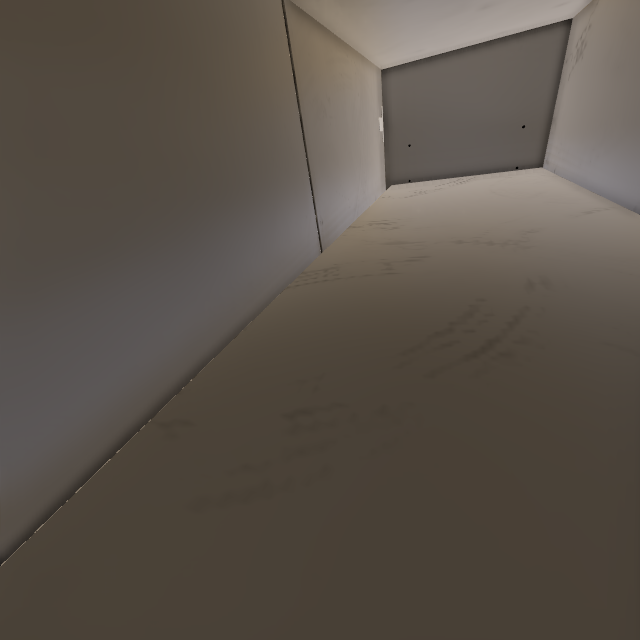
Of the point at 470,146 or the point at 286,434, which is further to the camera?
the point at 470,146

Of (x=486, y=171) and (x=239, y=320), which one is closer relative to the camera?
(x=239, y=320)

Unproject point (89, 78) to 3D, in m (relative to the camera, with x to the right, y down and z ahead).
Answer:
(-0.088, -0.093, 0.112)

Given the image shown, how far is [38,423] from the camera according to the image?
0.10 m

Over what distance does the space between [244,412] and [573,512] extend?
0.357 ft

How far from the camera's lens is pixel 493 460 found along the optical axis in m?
0.09

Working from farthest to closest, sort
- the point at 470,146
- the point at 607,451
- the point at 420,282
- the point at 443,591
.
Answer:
1. the point at 470,146
2. the point at 420,282
3. the point at 607,451
4. the point at 443,591

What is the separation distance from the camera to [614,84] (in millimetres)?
305

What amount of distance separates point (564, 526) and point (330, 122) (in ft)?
1.26

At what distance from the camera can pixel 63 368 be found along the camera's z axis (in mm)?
110

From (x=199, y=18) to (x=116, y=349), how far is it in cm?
18.0

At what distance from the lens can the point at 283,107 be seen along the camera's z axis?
24.1 cm

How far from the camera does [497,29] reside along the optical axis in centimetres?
41.8

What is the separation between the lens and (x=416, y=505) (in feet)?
0.27

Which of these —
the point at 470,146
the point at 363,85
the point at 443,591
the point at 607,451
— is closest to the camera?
the point at 443,591

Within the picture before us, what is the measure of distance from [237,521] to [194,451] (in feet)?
0.11

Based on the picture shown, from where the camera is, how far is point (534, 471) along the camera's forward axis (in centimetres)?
8.5

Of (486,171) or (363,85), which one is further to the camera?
(486,171)

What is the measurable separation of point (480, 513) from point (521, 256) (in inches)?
7.77

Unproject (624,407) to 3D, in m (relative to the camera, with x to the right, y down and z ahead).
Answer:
(0.102, 0.029, 0.098)

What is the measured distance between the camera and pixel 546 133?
50.1cm

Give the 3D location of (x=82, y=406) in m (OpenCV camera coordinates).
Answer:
(-0.094, 0.034, 0.117)

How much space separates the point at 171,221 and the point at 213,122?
0.07m
